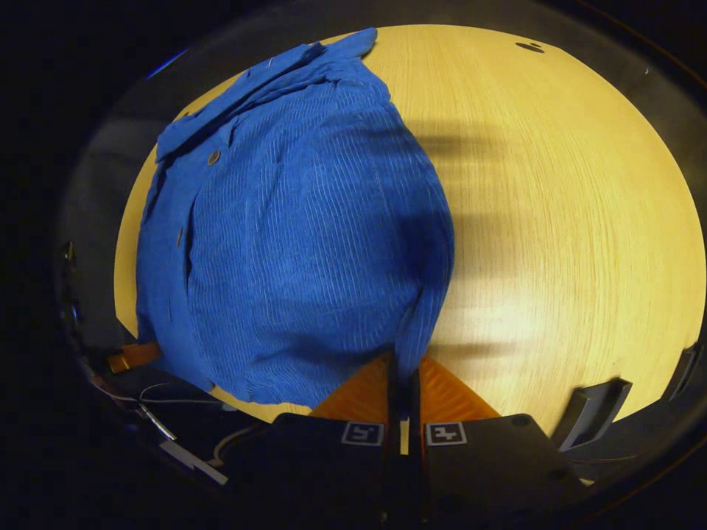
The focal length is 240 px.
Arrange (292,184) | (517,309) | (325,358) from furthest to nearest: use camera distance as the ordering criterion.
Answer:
(292,184) > (325,358) > (517,309)

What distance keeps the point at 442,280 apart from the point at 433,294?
0.01 m

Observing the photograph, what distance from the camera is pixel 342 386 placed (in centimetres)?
10.1

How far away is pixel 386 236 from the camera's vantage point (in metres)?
0.14

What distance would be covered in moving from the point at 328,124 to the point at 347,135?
0.096ft

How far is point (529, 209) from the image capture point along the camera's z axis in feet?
0.39

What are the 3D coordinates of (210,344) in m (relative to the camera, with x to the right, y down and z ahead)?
(-0.135, 0.079, 0.176)

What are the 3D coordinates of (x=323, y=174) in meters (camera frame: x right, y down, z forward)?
(-0.024, -0.073, 0.157)

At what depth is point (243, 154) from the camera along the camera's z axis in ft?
0.62

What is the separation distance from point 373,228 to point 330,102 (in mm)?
155

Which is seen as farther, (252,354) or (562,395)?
(252,354)

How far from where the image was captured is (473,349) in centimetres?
12.3

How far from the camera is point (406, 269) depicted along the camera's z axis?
138mm

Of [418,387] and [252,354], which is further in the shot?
[252,354]

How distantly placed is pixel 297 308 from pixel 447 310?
0.326 feet

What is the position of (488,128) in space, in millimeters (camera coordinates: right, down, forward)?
(99, -126, 133)

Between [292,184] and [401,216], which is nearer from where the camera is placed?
[401,216]

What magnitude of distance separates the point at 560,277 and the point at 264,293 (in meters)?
0.21

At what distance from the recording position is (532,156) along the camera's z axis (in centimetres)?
11.8

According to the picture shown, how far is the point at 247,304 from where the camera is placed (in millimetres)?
175

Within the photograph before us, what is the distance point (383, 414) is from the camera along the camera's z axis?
0.249 feet

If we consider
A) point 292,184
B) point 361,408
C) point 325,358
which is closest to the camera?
point 361,408

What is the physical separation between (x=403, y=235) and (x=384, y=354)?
3.31 inches
